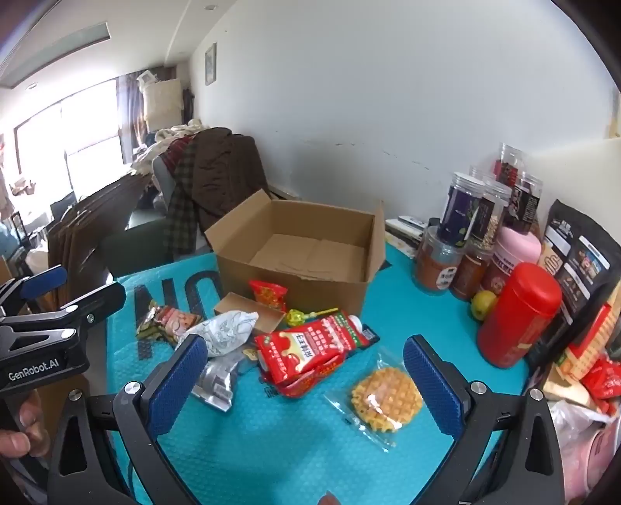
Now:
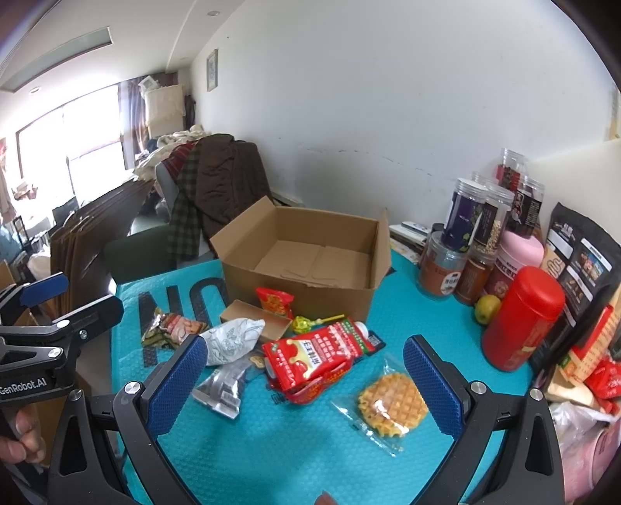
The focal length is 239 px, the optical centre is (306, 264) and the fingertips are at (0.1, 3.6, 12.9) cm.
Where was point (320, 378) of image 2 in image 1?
[312, 371]
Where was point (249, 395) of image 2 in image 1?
[242, 387]
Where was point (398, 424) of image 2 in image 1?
[391, 418]
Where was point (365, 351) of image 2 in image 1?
[359, 345]
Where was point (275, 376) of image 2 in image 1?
[268, 369]
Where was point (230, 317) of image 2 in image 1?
[224, 310]
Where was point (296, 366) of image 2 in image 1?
[288, 358]
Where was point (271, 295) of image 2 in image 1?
[264, 288]
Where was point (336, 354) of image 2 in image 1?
[329, 347]
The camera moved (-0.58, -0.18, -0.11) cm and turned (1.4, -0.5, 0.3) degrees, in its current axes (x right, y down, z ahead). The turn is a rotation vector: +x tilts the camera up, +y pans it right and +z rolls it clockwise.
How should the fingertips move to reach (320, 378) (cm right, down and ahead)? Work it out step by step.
Match in image 1: (312, 371)
Lens distortion: small
Corrected for the turn = (312, 371) rotated by (-1.4, 0.5, -0.3) degrees = (315, 378)
Disparity in x = 315 - 320 = -5 px, too small to triangulate
Depth by eye: about 24.3 cm
Right of the camera: about 1.6 cm
Down from the camera: about 12.5 cm
From the fingertips = (right, down, depth) - fingertips = (1.6, 12.5, 24.3) - (0.1, 3.6, 12.9) = (1.5, 8.9, 11.4) cm
Between the fingers? no
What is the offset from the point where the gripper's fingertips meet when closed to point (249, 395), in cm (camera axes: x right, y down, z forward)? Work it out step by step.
Match in image 1: (242, 387)
Lens distortion: too large to triangulate
Depth by eye: about 26.1 cm
Right of the camera: about -7.0 cm
Down from the camera: about 16.2 cm
From the fingertips = (right, down, depth) - fingertips = (-7.0, 16.2, 26.1) - (0.1, 3.6, 12.9) = (-7.1, 12.6, 13.2) cm
Between the fingers? no
